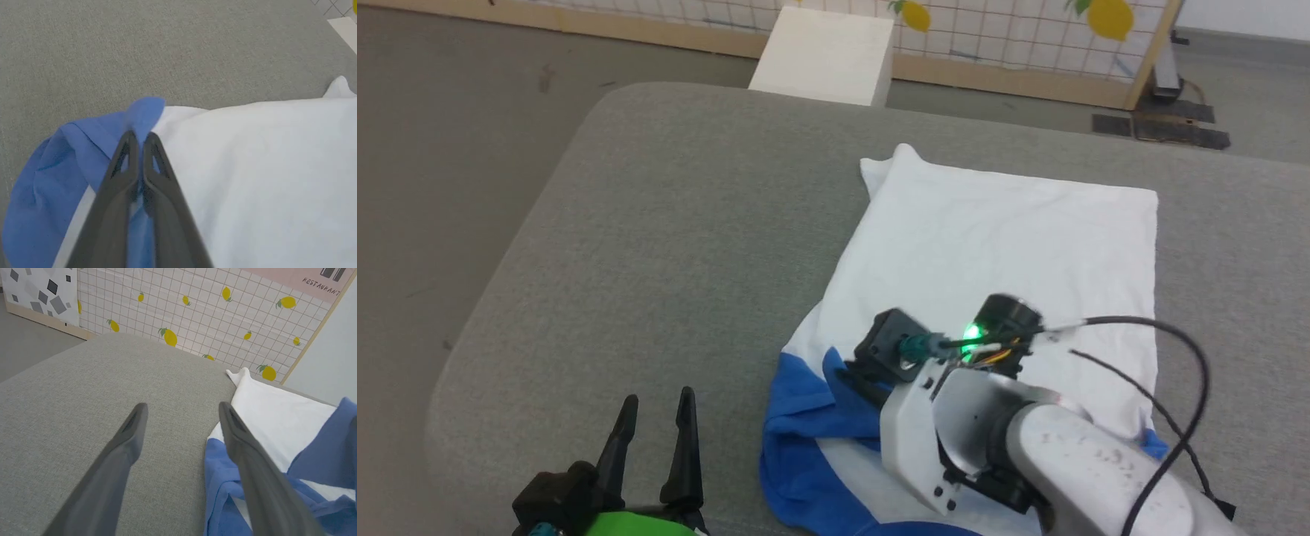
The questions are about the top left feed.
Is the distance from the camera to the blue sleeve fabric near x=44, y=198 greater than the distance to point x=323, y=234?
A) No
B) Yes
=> A) No
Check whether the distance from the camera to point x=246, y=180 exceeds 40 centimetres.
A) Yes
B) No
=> B) No
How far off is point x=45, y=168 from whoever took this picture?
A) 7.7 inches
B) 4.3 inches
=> A) 7.7 inches
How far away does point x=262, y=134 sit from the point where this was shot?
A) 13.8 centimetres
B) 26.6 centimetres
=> B) 26.6 centimetres
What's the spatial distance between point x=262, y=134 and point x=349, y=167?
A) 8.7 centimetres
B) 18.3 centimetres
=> A) 8.7 centimetres
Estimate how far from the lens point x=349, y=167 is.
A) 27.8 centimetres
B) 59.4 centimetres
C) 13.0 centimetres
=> A) 27.8 centimetres
